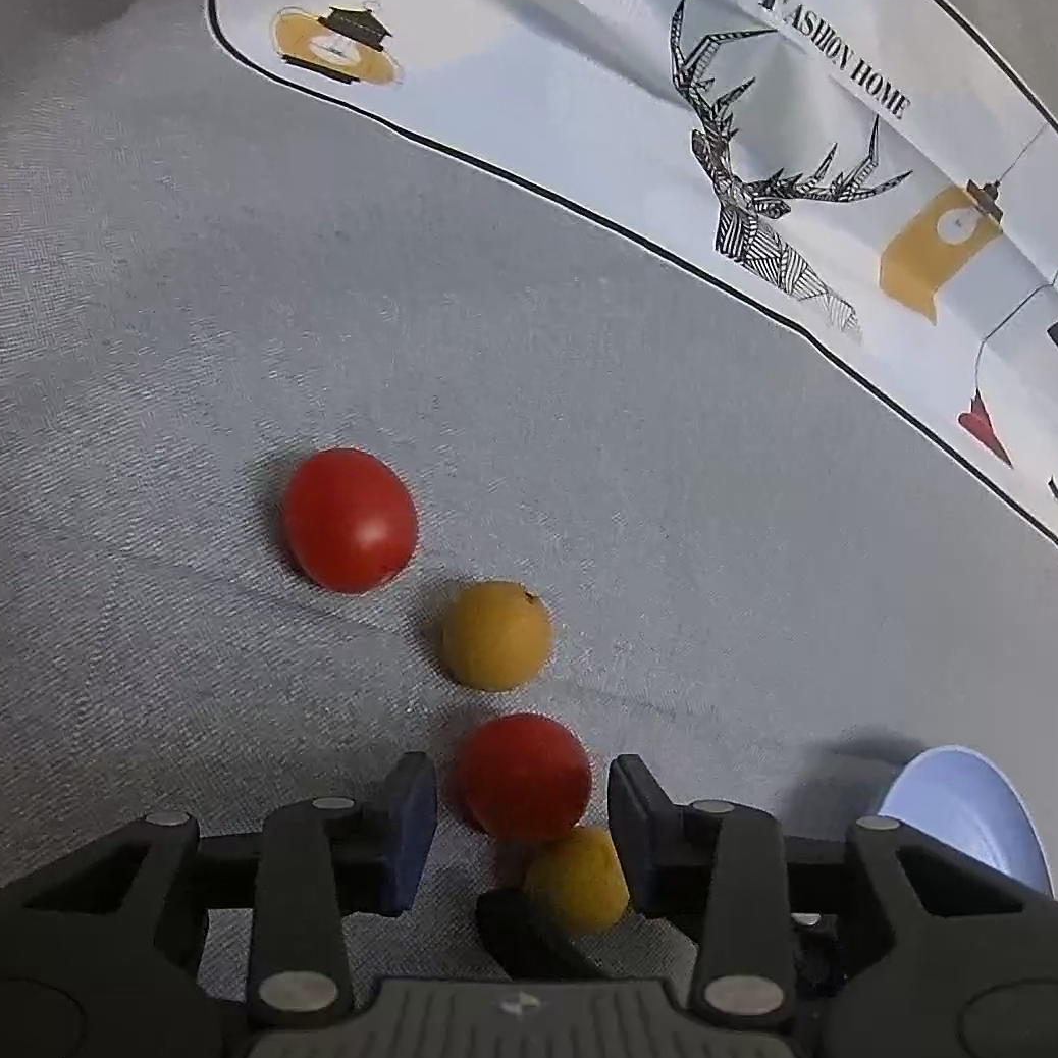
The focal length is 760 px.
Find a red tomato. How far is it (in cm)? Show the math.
Position in the image: (345, 516)
Edges: (316, 454), (380, 583)
Apparent span = sqrt((380 - 316)^2 + (583 - 454)^2) = 144 px
Real span ≈ 3.3 cm
Distance = focal length * real span / apparent span = 760 * 3.3 / 144 = 17.4 cm
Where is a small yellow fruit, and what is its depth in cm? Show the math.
Position in the image: (497, 626)
Edges: (496, 581), (496, 691)
Apparent span = 691 - 581 = 110 px
Real span ≈ 2.7 cm
Distance = focal length * real span / apparent span = 760 * 2.7 / 110 = 18.7 cm
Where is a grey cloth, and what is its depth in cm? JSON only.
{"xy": [62, 280], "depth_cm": 15.9}
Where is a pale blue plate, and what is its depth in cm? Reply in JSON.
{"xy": [951, 791], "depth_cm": 27.7}
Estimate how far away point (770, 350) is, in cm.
33.6
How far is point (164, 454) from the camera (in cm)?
16.5
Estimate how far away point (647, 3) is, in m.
0.31
